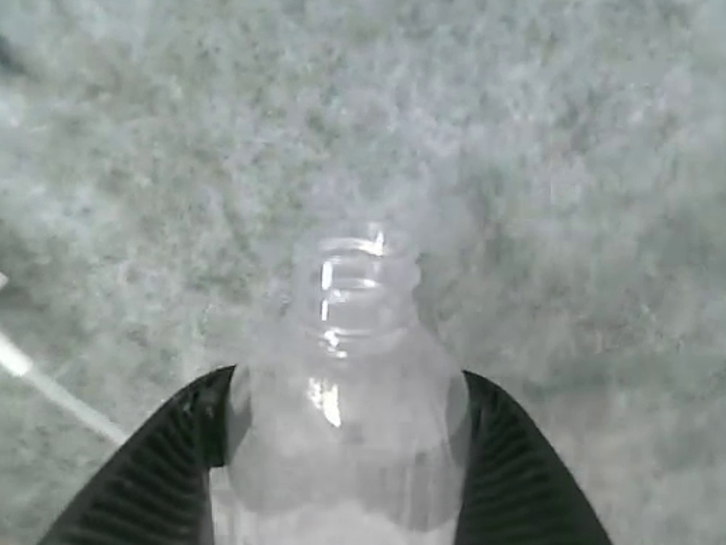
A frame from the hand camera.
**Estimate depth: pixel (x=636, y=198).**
5.3 inches

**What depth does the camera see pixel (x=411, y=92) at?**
5.0 inches

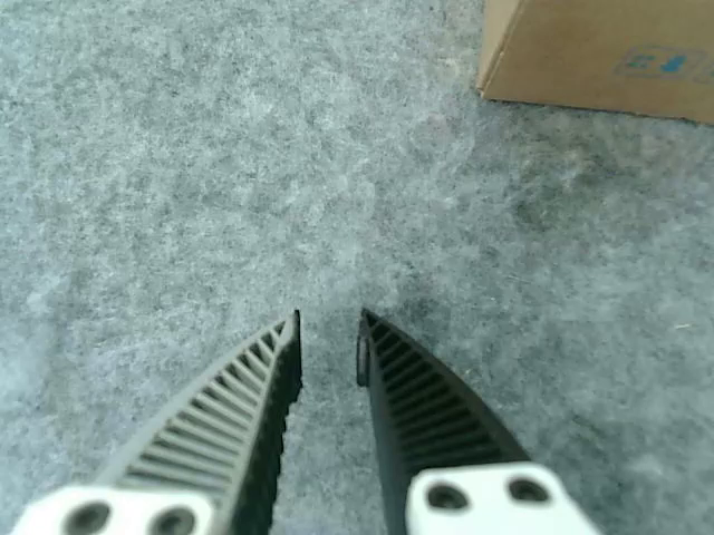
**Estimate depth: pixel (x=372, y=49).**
6.8 inches

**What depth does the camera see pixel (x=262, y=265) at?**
6.3 inches

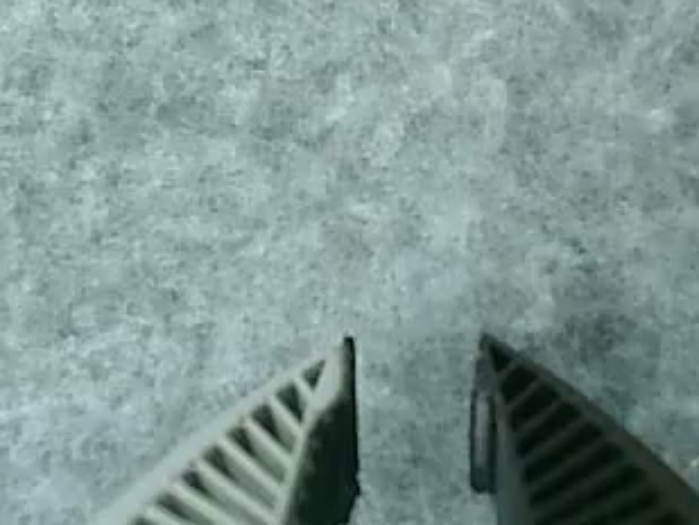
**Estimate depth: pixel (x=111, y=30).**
6.9 inches

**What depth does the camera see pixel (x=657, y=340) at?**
6.0 inches

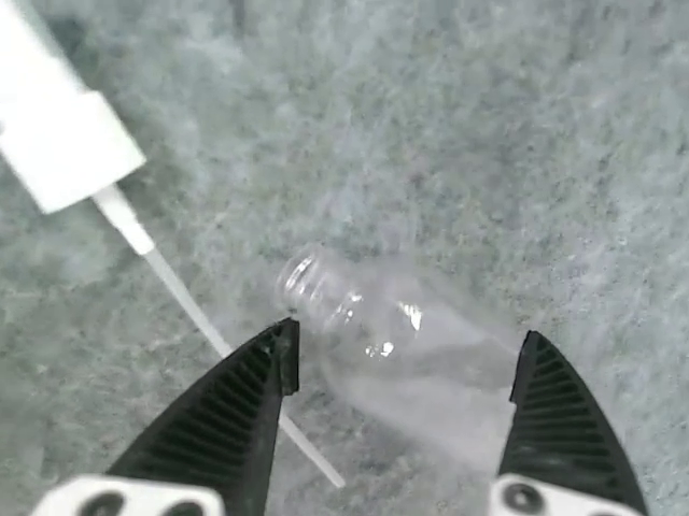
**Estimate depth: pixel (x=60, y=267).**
4.8 inches

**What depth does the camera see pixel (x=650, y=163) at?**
6.1 inches

